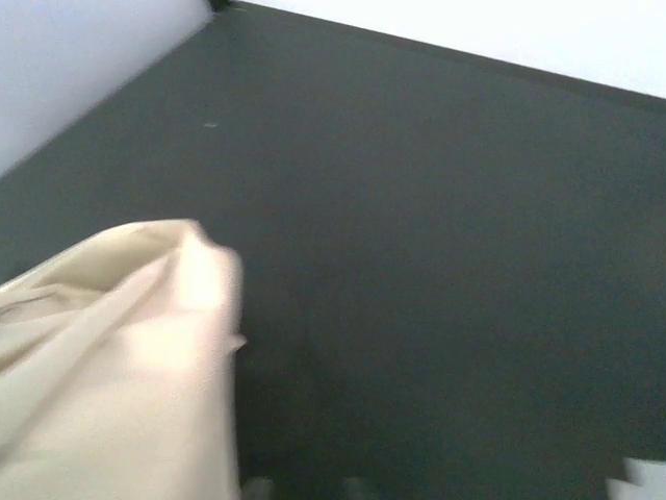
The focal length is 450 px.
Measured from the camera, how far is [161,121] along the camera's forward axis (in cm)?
48.2

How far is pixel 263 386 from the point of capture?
279mm

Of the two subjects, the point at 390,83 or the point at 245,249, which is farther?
the point at 390,83

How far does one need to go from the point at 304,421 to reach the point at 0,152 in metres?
0.531

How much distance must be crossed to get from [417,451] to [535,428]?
6.1cm

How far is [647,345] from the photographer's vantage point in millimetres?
250

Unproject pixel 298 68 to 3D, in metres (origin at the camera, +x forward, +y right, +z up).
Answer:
(0.484, -0.038, 0.196)

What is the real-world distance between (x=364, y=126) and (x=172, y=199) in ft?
0.609

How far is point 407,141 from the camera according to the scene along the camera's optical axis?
1.248ft

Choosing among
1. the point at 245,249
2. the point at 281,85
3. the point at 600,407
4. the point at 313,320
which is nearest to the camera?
the point at 600,407

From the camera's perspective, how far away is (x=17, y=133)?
0.535m

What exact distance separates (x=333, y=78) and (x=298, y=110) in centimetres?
5.5

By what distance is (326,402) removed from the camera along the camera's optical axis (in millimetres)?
266

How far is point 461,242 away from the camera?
0.312 metres

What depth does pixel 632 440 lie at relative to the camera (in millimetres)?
226

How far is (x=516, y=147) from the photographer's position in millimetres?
351

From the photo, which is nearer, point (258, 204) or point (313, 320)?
point (313, 320)

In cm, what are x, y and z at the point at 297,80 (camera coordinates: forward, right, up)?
(47.0, -3.8, 17.7)

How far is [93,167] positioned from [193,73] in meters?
0.165

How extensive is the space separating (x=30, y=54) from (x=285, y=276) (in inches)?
17.97

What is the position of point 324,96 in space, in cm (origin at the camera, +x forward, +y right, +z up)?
(44.3, -0.9, 15.1)

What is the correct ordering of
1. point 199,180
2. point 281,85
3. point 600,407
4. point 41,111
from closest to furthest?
point 600,407
point 199,180
point 281,85
point 41,111

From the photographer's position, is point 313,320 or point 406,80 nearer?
point 313,320
